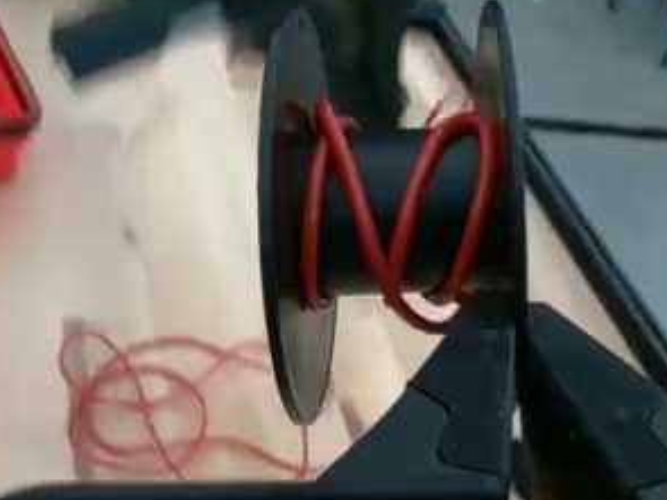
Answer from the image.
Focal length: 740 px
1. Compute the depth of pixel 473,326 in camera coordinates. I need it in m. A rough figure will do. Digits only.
0.09
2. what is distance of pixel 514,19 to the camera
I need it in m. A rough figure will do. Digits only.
2.68
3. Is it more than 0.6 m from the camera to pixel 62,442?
no
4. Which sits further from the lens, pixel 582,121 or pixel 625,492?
pixel 582,121
